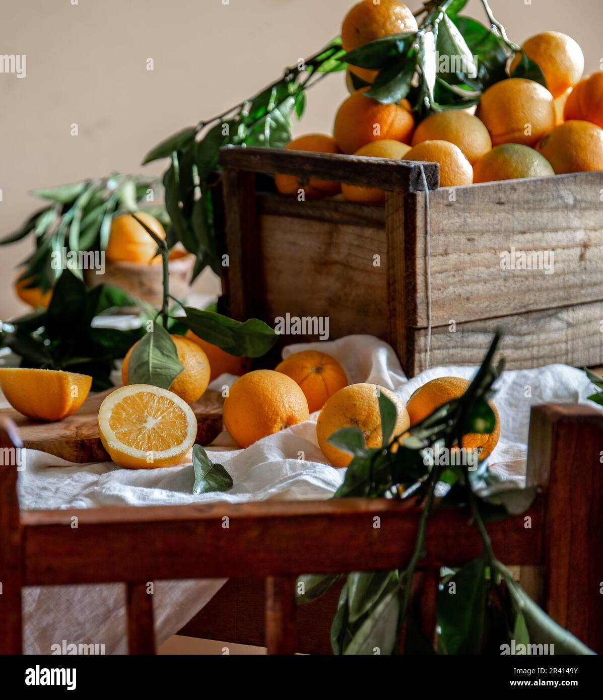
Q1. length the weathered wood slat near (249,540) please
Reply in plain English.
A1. The longest measurement of the weathered wood slat near (249,540) is around 29.8 centimetres.

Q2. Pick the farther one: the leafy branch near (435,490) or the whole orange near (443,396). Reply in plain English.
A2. Seen from the camera, of the leafy branch near (435,490) and the whole orange near (443,396) the further one is the whole orange.

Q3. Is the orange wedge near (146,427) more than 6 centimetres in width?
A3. yep

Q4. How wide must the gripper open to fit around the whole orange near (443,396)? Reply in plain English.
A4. The breadth of the whole orange near (443,396) is about 7.4 centimetres.

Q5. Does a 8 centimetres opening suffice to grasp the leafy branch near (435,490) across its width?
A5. nope

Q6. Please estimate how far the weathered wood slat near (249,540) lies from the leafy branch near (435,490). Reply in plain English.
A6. A string stretched from the weathered wood slat near (249,540) to the leafy branch near (435,490) would measure 11.8 centimetres.

